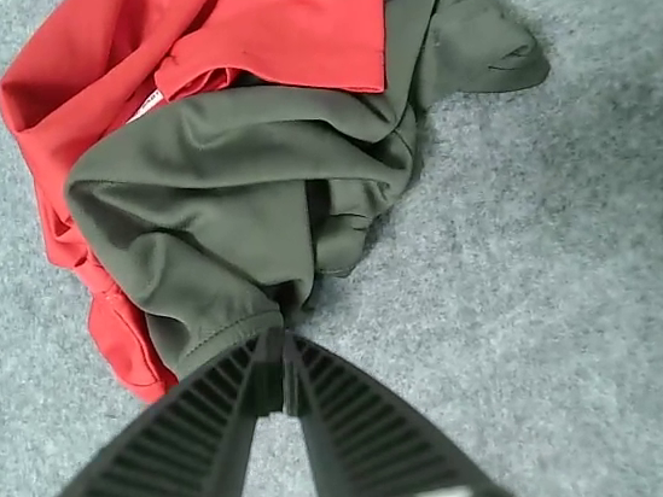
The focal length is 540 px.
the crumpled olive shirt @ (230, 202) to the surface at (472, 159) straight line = 10.9 cm.
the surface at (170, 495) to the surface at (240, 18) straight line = 22.0 cm.
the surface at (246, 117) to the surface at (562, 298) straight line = 15.0 cm.
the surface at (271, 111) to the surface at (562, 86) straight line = 12.2 cm.
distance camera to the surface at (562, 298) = 23.1 cm.
